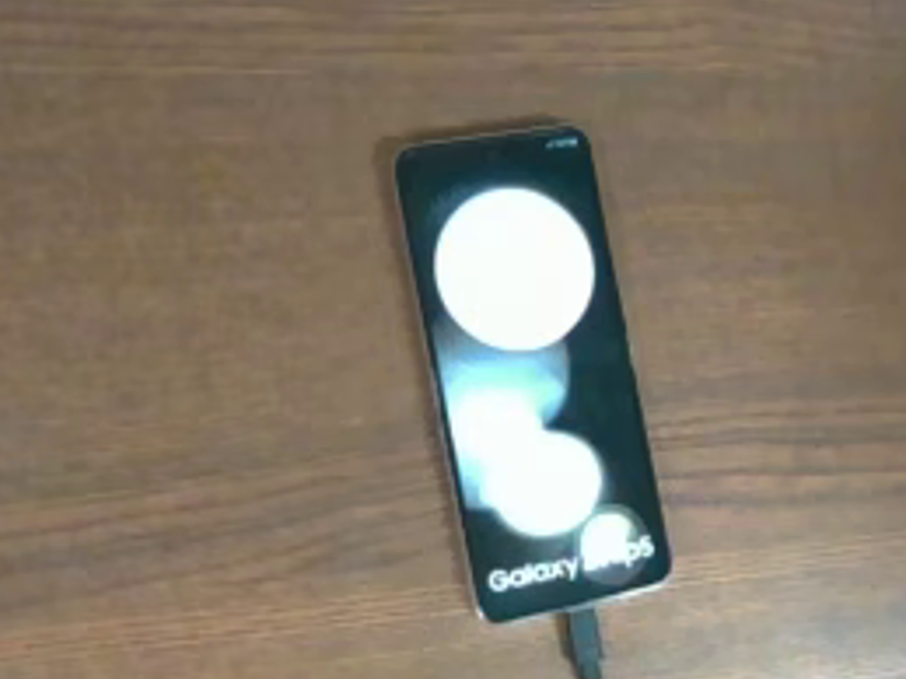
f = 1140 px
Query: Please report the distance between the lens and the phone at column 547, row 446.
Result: The camera sees the phone at column 547, row 446 at a depth of 15.5 in.
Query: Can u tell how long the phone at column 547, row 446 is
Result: At full length, the phone at column 547, row 446 measures close to 6.5 in.
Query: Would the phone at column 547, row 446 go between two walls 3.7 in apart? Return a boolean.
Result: true
